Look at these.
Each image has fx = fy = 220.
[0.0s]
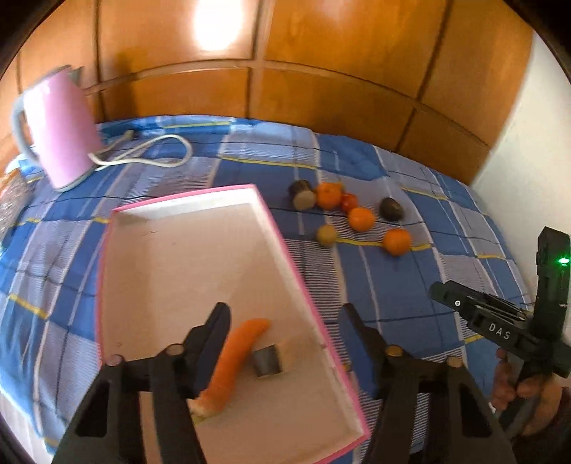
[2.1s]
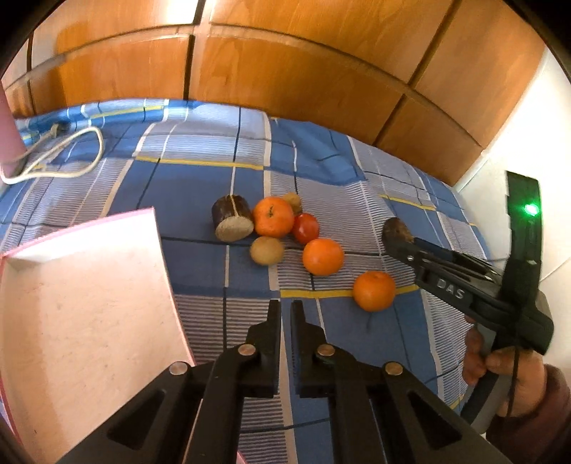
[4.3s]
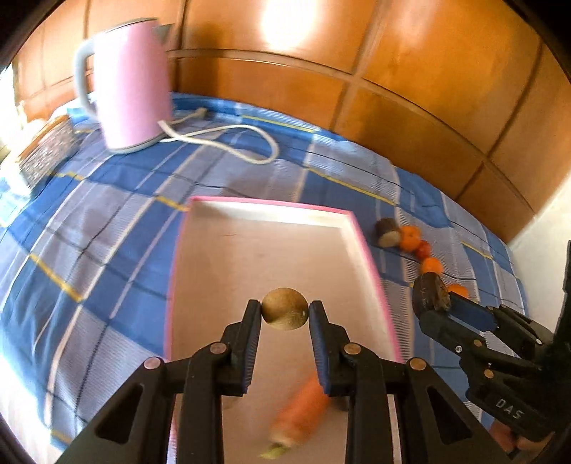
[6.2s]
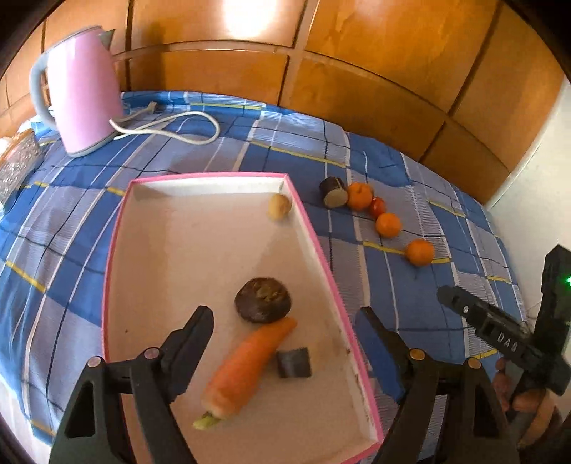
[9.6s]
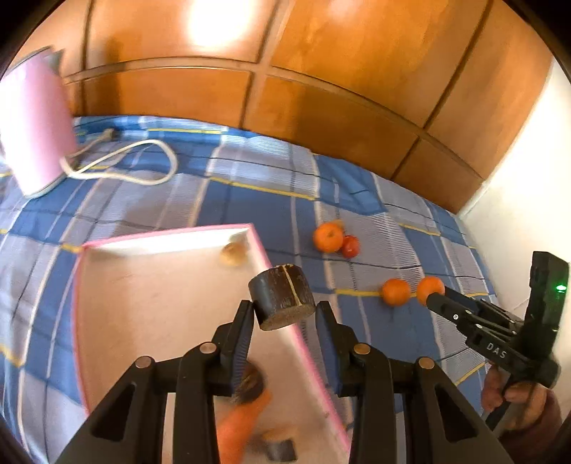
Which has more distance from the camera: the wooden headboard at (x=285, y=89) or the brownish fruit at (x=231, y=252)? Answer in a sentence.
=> For the brownish fruit at (x=231, y=252) versus the wooden headboard at (x=285, y=89), the deeper object is the wooden headboard.
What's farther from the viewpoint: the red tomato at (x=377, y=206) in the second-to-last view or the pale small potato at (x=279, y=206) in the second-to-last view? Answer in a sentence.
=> Checking the red tomato at (x=377, y=206) in the second-to-last view against the pale small potato at (x=279, y=206) in the second-to-last view, the farther from the camera turns out to be the red tomato.
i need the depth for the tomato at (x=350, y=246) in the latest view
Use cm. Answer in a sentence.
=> The tomato at (x=350, y=246) in the latest view has a depth from the camera of 27.5cm.
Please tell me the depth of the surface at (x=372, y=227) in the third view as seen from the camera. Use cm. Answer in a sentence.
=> The estimated depth of the surface at (x=372, y=227) in the third view from the camera is 29.6cm.
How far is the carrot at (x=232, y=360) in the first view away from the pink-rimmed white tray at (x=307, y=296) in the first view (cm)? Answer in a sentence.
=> The vector from the carrot at (x=232, y=360) in the first view to the pink-rimmed white tray at (x=307, y=296) in the first view has a length of 8.3cm.
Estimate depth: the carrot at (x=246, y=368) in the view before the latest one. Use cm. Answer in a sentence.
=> The range from the camera to the carrot at (x=246, y=368) in the view before the latest one is 12.9cm.
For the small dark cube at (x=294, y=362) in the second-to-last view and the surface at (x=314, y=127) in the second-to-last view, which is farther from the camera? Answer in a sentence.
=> In terms of distance to the camera, between the small dark cube at (x=294, y=362) in the second-to-last view and the surface at (x=314, y=127) in the second-to-last view the larger belongs to the surface at (x=314, y=127) in the second-to-last view.
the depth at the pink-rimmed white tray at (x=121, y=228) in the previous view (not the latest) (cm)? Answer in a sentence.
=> The picture puts the pink-rimmed white tray at (x=121, y=228) in the previous view (not the latest) at a depth of 16.4cm.
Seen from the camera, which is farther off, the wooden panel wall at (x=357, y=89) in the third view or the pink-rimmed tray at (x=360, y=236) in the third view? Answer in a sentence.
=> Between the wooden panel wall at (x=357, y=89) in the third view and the pink-rimmed tray at (x=360, y=236) in the third view, the more distant from the lens is the wooden panel wall.
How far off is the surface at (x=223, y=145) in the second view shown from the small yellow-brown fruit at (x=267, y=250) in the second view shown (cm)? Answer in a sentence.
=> The direct distance between the small yellow-brown fruit at (x=267, y=250) in the second view shown and the surface at (x=223, y=145) in the second view shown works out to 16.0cm.
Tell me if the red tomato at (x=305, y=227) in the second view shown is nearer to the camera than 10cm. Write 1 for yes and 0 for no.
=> 0
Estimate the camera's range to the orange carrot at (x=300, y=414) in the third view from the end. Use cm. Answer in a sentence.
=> The orange carrot at (x=300, y=414) in the third view from the end is at a depth of 11.8cm.
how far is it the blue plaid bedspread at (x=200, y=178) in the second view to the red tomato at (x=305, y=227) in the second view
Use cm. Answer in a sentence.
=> The direct distance between the blue plaid bedspread at (x=200, y=178) in the second view and the red tomato at (x=305, y=227) in the second view works out to 12.8cm.
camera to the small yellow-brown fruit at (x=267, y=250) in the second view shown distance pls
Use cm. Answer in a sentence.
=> The picture puts the small yellow-brown fruit at (x=267, y=250) in the second view shown at a depth of 17.9cm.
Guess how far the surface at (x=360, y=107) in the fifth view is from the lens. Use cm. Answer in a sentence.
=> Along the camera's viewing axis, the surface at (x=360, y=107) in the fifth view is 35.2cm out.
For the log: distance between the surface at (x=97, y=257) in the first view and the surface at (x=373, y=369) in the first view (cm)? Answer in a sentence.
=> As the crow flies, the surface at (x=97, y=257) in the first view to the surface at (x=373, y=369) in the first view is 29.3cm.
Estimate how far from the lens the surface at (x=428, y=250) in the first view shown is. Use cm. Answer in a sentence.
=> The distance from the camera to the surface at (x=428, y=250) in the first view shown is 28.0cm.
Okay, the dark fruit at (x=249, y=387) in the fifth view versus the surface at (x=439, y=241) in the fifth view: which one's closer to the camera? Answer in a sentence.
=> Comparing how far the dark fruit at (x=249, y=387) in the fifth view and the surface at (x=439, y=241) in the fifth view are from the camera, the nearer is the dark fruit at (x=249, y=387) in the fifth view.
